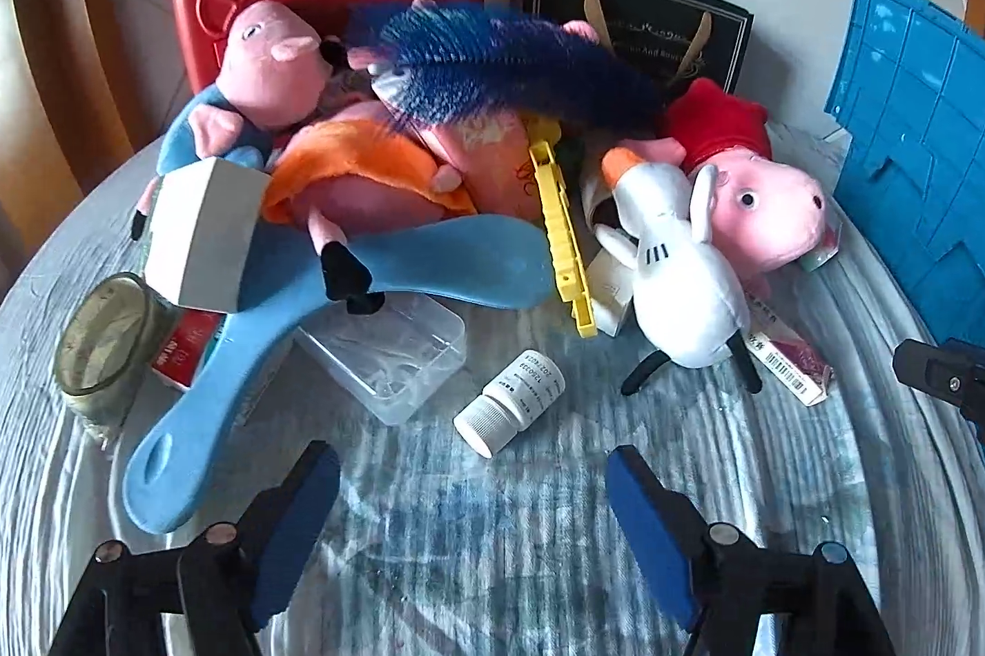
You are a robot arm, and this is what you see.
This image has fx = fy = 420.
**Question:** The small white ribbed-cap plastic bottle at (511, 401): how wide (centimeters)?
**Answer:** 3 cm

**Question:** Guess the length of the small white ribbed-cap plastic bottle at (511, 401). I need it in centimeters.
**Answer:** 5 cm

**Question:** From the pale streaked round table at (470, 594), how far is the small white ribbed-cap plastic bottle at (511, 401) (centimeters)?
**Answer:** 9 cm

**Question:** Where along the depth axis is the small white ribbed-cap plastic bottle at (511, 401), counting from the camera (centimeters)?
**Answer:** 18 cm

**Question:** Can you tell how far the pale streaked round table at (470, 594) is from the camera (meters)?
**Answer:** 0.15 m

